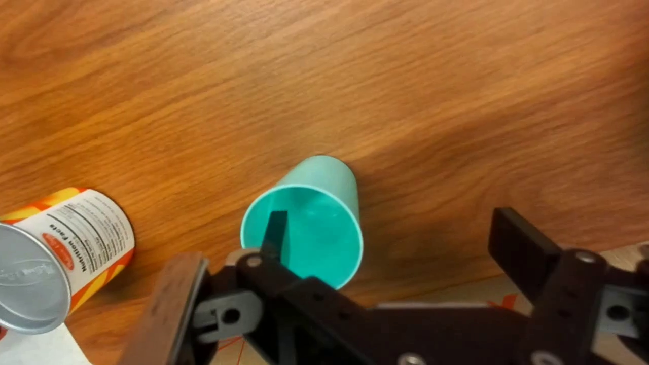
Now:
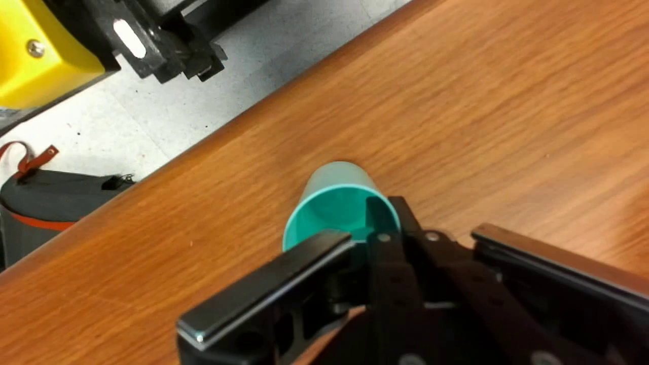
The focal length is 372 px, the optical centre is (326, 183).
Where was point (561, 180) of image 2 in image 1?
out of view
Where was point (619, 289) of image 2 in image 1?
on the gripper
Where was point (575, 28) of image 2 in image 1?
out of view
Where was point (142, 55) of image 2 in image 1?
out of view
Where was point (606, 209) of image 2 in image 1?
out of view
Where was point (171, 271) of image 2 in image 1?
out of view
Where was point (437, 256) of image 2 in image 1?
on the gripper
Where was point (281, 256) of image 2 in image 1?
on the gripper
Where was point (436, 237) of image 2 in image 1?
on the gripper
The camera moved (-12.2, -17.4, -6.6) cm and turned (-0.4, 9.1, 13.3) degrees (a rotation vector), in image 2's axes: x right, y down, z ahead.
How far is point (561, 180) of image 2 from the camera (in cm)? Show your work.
Same point in image 1: out of view, so can't triangulate
Depth ≈ 21.2 cm
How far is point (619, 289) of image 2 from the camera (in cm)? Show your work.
Same point in image 1: it moves with the camera, so can't triangulate
Depth ≈ 9.8 cm
